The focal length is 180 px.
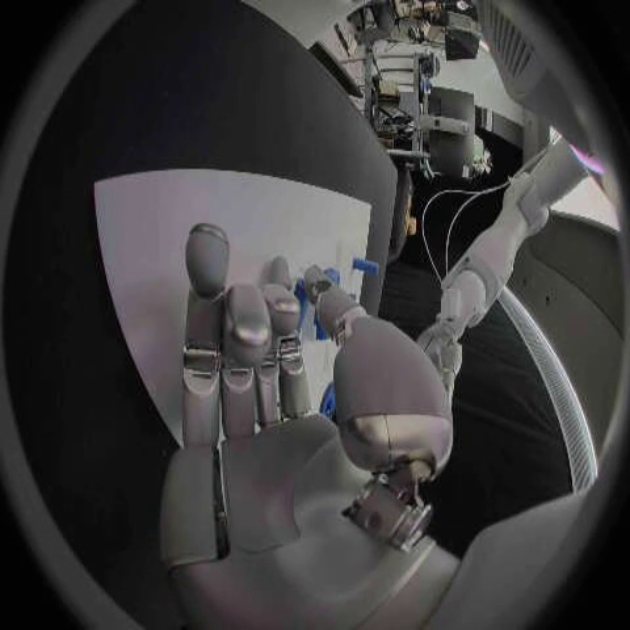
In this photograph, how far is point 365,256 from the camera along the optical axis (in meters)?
0.375

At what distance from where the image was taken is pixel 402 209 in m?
1.226

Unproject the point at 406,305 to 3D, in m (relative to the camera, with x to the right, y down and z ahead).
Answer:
(1.009, -0.082, 1.699)

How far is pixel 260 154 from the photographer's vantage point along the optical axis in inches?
4.09

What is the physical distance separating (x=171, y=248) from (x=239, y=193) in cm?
5.0

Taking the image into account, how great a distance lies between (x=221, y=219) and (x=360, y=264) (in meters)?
0.228

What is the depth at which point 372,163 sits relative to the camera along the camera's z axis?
0.971 ft

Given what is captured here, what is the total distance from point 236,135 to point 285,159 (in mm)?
50

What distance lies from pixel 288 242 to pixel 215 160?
0.079 metres

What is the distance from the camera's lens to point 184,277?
0.266 feet

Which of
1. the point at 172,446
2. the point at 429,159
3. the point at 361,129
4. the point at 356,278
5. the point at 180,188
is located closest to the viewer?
the point at 180,188

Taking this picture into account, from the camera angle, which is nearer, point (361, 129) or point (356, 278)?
point (361, 129)

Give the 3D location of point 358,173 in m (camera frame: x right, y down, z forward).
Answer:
(0.081, -0.189, 0.254)

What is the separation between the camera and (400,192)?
116.9cm

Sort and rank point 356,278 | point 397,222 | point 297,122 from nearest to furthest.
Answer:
point 297,122, point 356,278, point 397,222

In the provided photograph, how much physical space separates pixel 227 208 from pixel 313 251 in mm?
103

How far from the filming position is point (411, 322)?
1469mm

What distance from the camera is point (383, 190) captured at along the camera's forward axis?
41.4cm

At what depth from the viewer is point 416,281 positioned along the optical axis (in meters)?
2.136

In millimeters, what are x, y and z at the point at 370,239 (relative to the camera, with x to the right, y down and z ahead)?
(142, -142, 386)

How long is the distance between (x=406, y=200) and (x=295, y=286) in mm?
1501

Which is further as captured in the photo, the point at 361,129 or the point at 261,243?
the point at 361,129

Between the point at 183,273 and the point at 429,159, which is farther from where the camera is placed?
the point at 429,159
